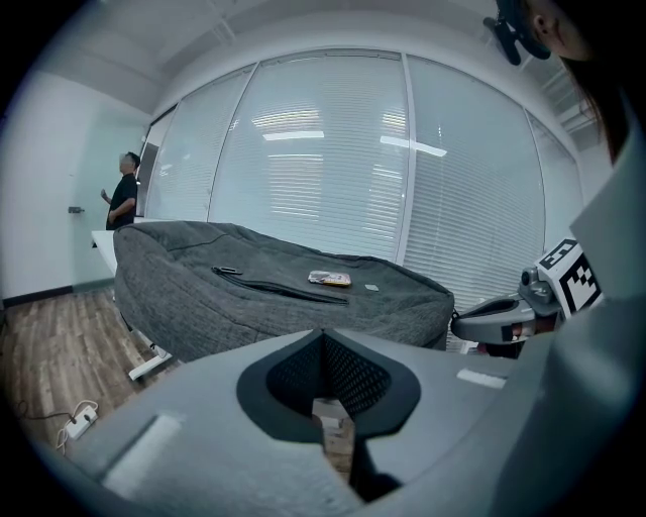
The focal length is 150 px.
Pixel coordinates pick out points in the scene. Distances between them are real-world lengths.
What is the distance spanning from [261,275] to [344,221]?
0.585 m

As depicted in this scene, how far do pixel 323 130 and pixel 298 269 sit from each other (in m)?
0.816

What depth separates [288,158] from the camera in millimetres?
736

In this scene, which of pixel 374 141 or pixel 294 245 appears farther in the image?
pixel 374 141

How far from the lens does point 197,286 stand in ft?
0.375

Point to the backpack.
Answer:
[202,294]

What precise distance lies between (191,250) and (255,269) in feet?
0.294

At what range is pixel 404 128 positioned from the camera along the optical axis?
0.608 metres

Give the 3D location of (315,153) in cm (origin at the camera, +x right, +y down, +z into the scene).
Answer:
(-3.9, -53.6, 70.9)

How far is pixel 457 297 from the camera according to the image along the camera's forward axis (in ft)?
2.069

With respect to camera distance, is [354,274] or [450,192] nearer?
[354,274]

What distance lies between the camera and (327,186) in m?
0.714

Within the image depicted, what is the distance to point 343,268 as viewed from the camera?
1.069ft

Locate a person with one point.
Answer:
[123, 191]

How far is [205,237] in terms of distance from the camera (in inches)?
8.02

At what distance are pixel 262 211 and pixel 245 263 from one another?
666 mm

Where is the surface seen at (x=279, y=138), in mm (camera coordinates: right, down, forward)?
(-253, -680, 735)

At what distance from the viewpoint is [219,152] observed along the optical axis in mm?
808

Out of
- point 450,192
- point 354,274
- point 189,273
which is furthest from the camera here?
point 450,192
